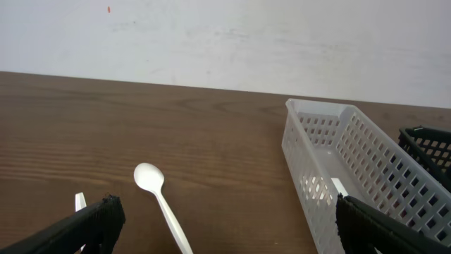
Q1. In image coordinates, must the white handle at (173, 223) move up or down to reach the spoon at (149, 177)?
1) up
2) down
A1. 1)

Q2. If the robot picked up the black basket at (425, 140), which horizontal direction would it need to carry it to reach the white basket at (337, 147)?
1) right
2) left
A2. 2)

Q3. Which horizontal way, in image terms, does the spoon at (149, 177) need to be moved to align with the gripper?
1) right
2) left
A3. 1)

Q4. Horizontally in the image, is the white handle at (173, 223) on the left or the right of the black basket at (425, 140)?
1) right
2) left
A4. 2)

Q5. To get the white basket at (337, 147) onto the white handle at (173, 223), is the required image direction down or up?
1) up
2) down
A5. 2)

